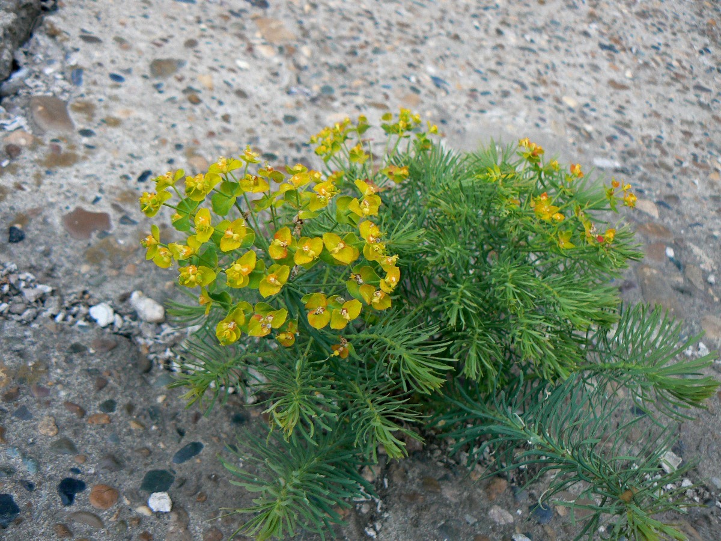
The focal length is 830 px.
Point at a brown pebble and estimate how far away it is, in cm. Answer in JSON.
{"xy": [85, 223], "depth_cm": 46.3}
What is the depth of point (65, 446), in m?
0.386
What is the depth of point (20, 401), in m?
0.392
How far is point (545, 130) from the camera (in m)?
0.611
